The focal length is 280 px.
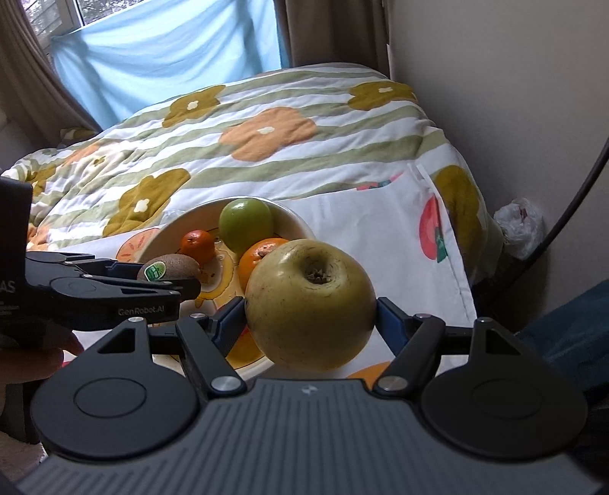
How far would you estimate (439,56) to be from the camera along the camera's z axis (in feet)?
2.46

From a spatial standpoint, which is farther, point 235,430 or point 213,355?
point 213,355

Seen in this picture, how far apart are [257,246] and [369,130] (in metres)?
0.58

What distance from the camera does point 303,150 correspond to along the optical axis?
69.2 cm

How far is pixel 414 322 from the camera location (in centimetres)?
9.4

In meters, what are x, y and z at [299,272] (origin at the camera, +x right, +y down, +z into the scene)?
(-0.003, 0.016, 0.115)

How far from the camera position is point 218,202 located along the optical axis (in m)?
0.29

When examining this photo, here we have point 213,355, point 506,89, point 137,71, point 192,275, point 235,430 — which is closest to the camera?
point 235,430

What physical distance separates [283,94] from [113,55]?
1.06 m

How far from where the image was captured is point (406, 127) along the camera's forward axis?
649mm

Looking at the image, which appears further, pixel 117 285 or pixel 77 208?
pixel 77 208

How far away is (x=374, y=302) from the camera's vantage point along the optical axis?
0.393 ft

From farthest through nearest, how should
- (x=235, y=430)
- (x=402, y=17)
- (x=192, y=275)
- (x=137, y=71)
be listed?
(x=137, y=71), (x=402, y=17), (x=192, y=275), (x=235, y=430)

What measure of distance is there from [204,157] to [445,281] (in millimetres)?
702

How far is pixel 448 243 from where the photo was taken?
21.7cm

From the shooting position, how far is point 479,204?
1.667ft

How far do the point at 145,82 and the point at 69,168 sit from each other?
2.139ft

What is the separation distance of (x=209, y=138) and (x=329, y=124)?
363mm

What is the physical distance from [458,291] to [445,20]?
2.936 ft

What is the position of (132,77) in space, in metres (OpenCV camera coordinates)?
(-0.949, -0.847, 1.142)

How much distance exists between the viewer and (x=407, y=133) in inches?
25.17

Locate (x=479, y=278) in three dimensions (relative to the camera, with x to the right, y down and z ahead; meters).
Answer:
(0.405, 0.106, 0.580)

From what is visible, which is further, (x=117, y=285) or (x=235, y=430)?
(x=117, y=285)
